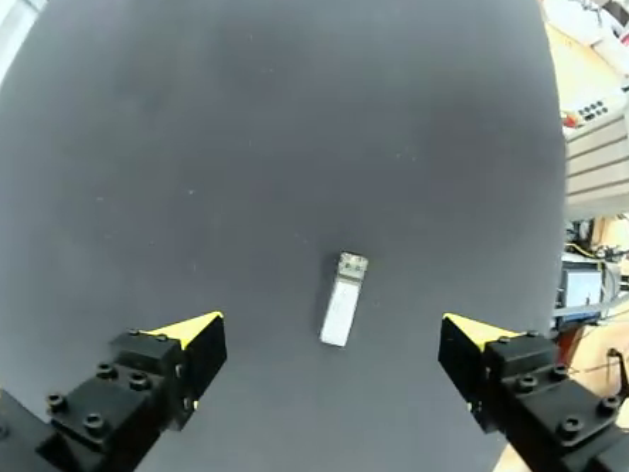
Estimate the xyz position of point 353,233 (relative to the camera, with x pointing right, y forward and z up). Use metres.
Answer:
(0.024, 0.185, 0.002)

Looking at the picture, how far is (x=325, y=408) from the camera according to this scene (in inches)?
7.06

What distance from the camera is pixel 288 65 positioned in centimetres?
19.0

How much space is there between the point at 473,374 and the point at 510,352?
16mm

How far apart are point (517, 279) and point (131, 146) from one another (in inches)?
12.07

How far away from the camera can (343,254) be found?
18.1 centimetres

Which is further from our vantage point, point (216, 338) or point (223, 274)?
point (223, 274)

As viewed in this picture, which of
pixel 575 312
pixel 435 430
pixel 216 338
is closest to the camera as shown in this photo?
pixel 216 338

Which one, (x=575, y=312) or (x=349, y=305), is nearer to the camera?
(x=349, y=305)

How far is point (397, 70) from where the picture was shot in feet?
0.623

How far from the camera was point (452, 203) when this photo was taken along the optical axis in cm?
18.5

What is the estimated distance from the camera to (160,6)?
19.4 centimetres

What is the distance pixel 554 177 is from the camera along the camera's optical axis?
0.186 metres

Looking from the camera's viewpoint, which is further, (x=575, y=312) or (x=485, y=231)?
(x=575, y=312)

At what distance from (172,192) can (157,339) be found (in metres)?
0.137

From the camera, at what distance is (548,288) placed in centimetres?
18.1

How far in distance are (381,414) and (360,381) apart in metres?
0.033

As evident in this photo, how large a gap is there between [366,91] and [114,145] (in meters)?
0.198

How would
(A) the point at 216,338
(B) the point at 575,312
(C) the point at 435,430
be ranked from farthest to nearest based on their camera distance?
1. (B) the point at 575,312
2. (C) the point at 435,430
3. (A) the point at 216,338

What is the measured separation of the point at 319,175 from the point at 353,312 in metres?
0.090

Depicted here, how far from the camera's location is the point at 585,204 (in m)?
0.407

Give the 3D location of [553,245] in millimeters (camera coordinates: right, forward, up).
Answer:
(190, 183, -13)

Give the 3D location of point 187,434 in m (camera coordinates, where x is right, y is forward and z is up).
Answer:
(-0.099, 0.179, -0.156)
